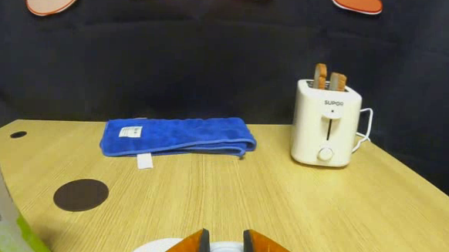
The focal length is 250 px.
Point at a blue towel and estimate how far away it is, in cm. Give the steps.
Pixel: (218, 136)
Edges: (102, 137), (252, 137)
Size in the image = 252 - 102 = 150 px
Actual size ≈ 34.3 cm
Depth = focal length × actual size / size in the image = 250 × 34.3 / 150 = 57.2 cm
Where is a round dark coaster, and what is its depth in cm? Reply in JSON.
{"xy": [82, 193], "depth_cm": 32.8}
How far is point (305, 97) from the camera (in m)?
0.449
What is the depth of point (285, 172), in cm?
44.0
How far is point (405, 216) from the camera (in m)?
0.272
